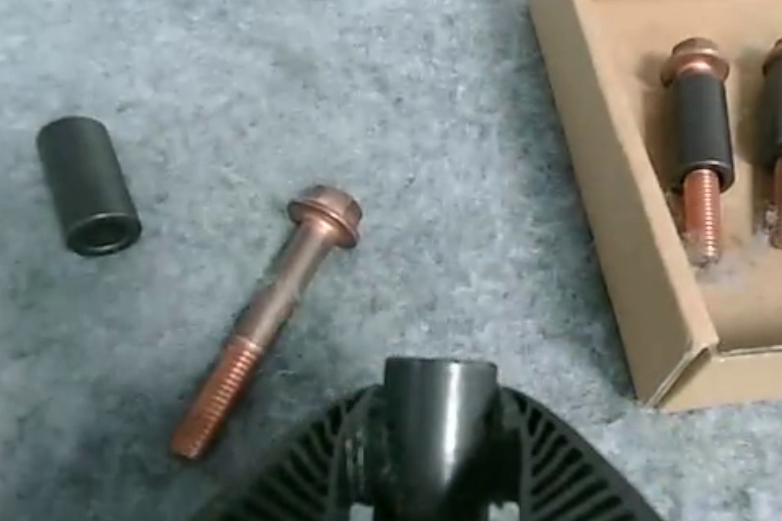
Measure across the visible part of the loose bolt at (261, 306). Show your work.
Physical span ≈ 6.4 cm
Endpoints: (188, 409), (344, 192)
Apparent span = √((344 − 188)² + (409 − 192)²) = 267 px
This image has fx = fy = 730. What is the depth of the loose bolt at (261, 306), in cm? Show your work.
Distance = focal length × physical span ÷ apparent span = 730 × 6.4 ÷ 267 = 17.5 cm
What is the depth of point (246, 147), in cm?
20.9
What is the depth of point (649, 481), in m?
0.172
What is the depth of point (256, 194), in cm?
20.1
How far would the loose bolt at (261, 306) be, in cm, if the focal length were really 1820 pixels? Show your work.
Distance = focal length × physical span ÷ apparent span = 1820 × 6.4 ÷ 267 = 43.6 cm
